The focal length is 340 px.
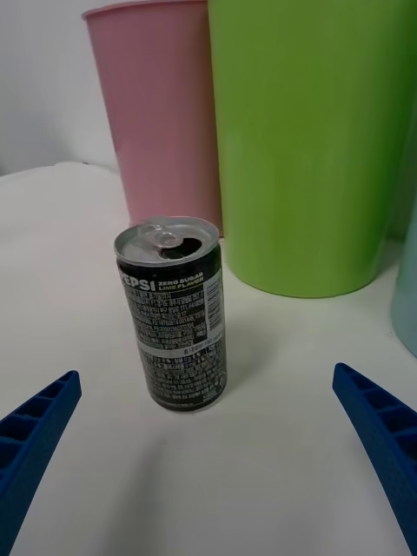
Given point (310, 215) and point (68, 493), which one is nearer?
point (68, 493)

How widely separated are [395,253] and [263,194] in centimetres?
17.7

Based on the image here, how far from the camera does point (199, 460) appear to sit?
17.7 cm

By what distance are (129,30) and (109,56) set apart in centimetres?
3.3

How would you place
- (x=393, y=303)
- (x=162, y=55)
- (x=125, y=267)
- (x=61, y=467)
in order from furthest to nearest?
(x=162, y=55), (x=393, y=303), (x=61, y=467), (x=125, y=267)

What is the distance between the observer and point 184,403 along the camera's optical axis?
19.7 centimetres

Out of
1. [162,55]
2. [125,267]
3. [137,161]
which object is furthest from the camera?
[137,161]

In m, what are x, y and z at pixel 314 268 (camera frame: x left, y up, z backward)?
(-0.087, 0.010, -0.272)

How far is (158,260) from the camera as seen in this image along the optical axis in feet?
0.505

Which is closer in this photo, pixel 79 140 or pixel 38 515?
pixel 38 515

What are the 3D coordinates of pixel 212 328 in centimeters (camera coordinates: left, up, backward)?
(-0.4, -2.5, -17.8)

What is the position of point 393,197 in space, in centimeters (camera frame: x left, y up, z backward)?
(-14.6, 6.4, -26.1)

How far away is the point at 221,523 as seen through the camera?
151 mm

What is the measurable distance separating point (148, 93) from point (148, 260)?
22.3cm

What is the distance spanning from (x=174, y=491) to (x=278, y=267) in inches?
7.06

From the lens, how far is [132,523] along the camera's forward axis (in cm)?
15.4

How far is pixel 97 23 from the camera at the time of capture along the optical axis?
293 millimetres

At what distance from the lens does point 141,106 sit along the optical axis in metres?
0.316

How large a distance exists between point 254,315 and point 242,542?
0.157 metres

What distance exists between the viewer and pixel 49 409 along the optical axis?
0.383ft

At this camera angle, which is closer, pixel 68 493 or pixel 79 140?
pixel 68 493

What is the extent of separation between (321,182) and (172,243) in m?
0.129

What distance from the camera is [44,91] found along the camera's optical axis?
0.754m
